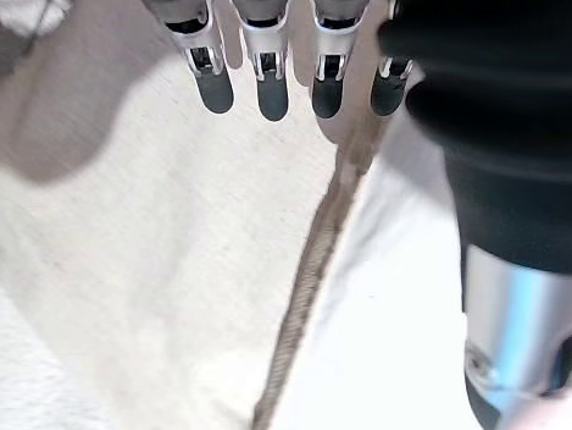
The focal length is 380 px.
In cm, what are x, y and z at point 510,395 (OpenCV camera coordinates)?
(5.6, 4.5, 9.9)

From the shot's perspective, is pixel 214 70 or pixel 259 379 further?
pixel 259 379

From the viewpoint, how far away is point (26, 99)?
1.051ft

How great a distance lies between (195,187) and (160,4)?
0.592 ft

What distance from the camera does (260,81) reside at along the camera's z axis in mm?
193

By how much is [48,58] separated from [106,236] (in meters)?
0.16

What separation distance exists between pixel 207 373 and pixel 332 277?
109mm

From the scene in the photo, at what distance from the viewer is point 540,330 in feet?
0.27

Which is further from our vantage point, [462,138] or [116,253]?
[116,253]

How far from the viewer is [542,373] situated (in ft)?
0.30

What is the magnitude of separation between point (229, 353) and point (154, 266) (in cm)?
8.4

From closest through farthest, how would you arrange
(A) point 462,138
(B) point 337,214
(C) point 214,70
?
(A) point 462,138 < (C) point 214,70 < (B) point 337,214

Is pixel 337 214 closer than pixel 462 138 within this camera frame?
No

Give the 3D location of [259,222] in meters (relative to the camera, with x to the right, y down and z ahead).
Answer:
(-0.018, 0.005, 0.252)

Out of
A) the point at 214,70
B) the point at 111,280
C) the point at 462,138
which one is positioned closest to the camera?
the point at 462,138

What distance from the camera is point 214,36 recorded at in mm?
134

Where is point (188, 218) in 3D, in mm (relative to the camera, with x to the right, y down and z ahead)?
(-70, 2, 273)

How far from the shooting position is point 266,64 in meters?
0.18

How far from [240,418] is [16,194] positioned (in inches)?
10.46

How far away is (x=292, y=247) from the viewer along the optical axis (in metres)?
0.24

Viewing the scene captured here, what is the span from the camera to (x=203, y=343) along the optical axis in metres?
0.26

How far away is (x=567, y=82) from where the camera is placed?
52 mm

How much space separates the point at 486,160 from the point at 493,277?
26mm
